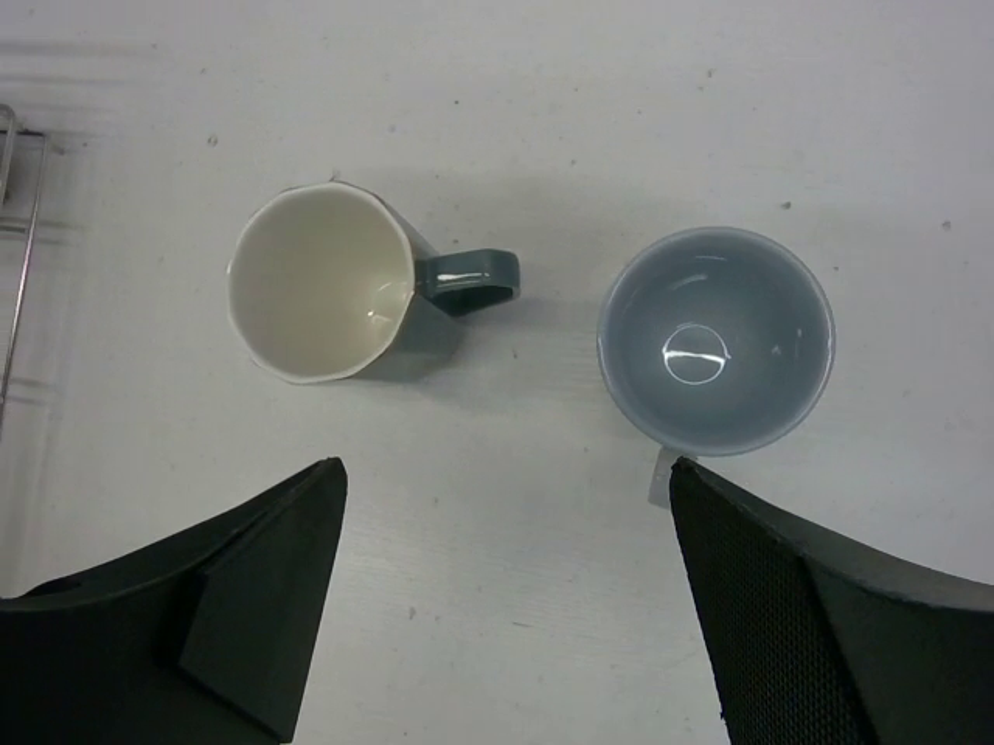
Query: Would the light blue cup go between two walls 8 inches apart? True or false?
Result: True.
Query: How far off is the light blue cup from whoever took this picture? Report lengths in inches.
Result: It's 11.6 inches away.
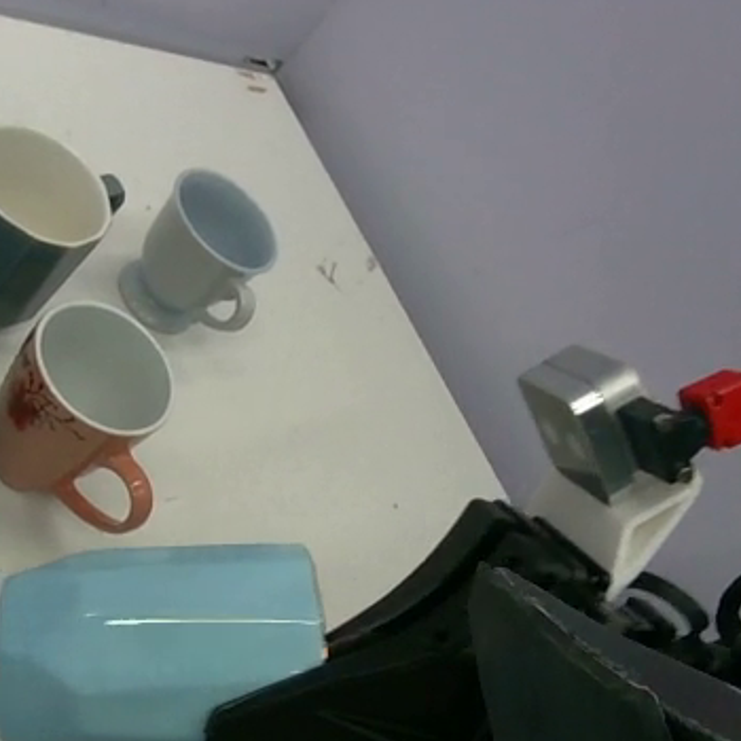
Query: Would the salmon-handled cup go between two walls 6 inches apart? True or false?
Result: True.
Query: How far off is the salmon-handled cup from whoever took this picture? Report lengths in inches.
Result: It's 15.7 inches away.
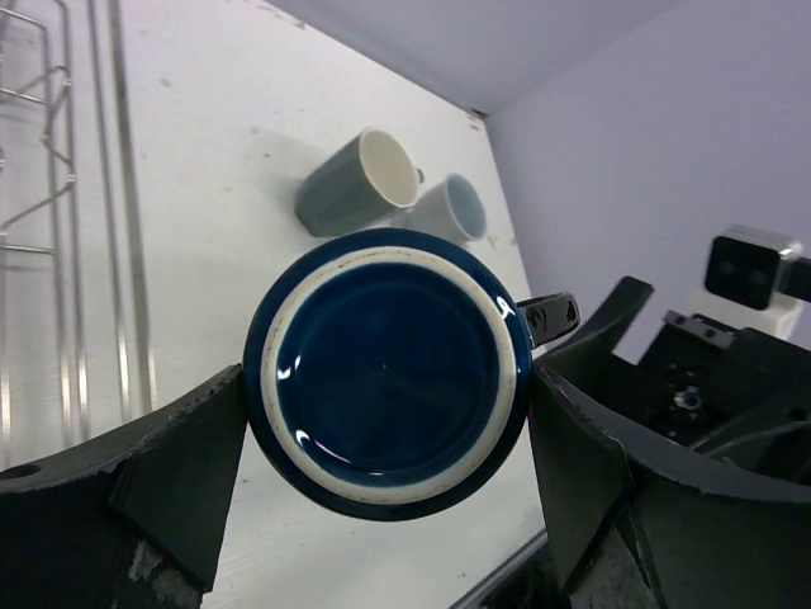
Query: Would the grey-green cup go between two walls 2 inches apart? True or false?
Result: False.
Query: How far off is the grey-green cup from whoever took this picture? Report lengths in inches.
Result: It's 17.2 inches away.
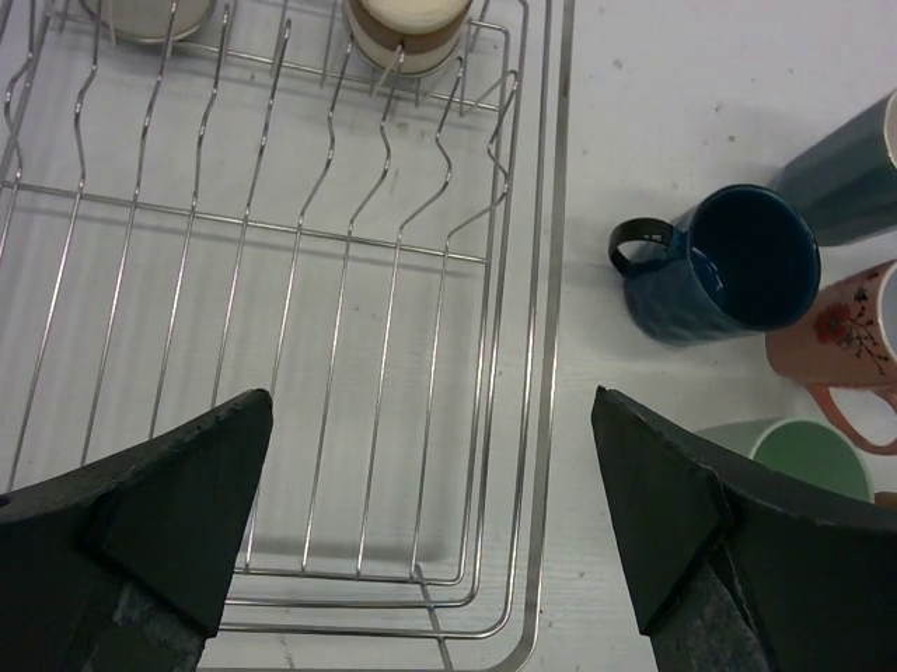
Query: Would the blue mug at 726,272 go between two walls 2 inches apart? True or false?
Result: False.
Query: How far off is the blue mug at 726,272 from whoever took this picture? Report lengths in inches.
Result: It's 15.1 inches away.
